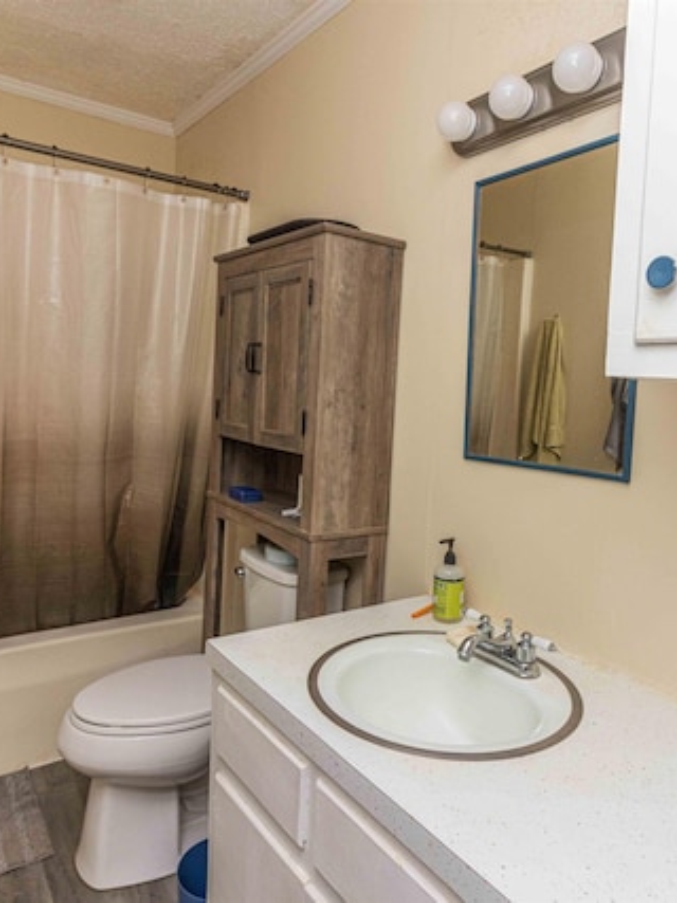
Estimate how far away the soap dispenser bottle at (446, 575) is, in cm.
133.6
